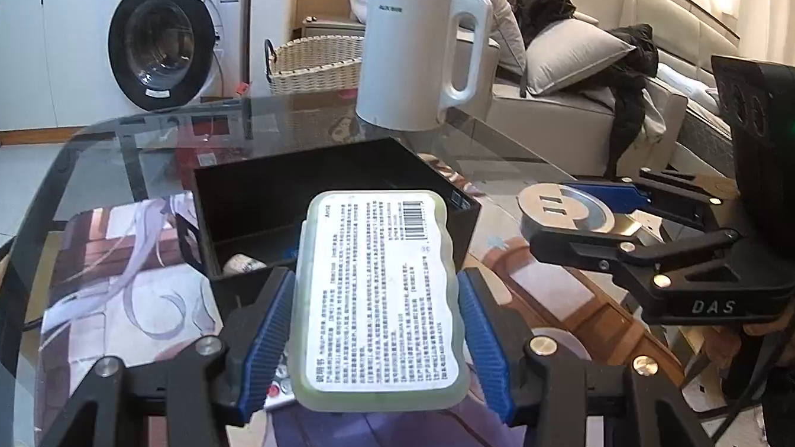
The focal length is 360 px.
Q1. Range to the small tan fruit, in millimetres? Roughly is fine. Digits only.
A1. no small tan fruit visible

Q2. Point to a white washing machine, then give the depth in millimetres.
A2. <173, 30>, 1155 mm

Q3. Find the open black box and give the pixel.
A3. <252, 207>

Q4. Find the white printed label and give the pixel.
A4. <383, 295>

